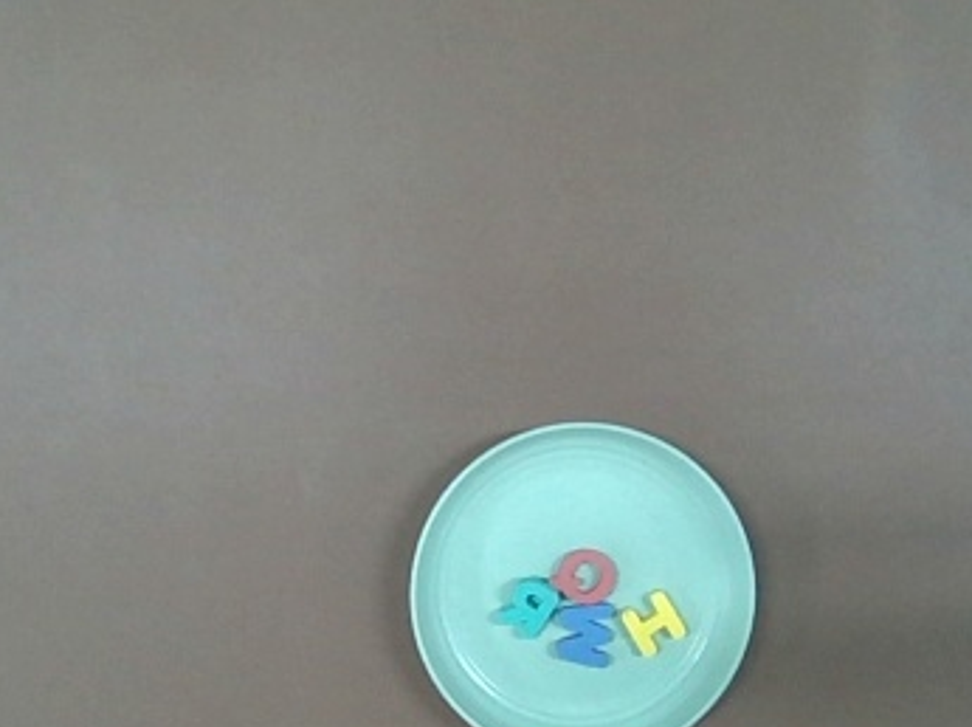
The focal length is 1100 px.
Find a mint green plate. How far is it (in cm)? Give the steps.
Pixel: (562, 488)
Endpoints: (412, 593), (753, 593)
Size in the image = 753 - 412 = 341 px
Physical size: about 19.7 cm
Distance = focal length * physical size / size in the image = 1100 * 19.7 / 341 = 63.5 cm
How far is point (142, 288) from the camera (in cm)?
64.5
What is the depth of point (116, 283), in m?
0.644
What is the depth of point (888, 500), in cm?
65.1
